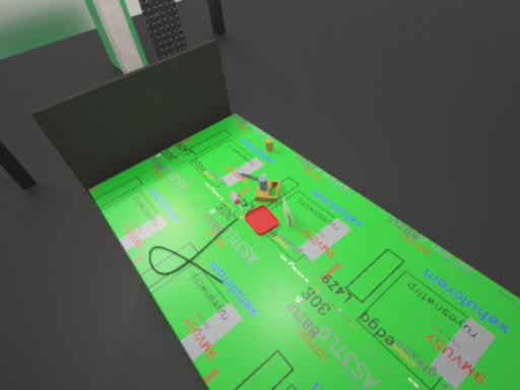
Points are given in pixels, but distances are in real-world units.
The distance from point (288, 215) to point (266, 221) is 3.3 in.
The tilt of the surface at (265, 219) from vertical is 89 deg.
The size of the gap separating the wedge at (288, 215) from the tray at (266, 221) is 0.9 in.
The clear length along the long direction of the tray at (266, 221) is 3.4 in.
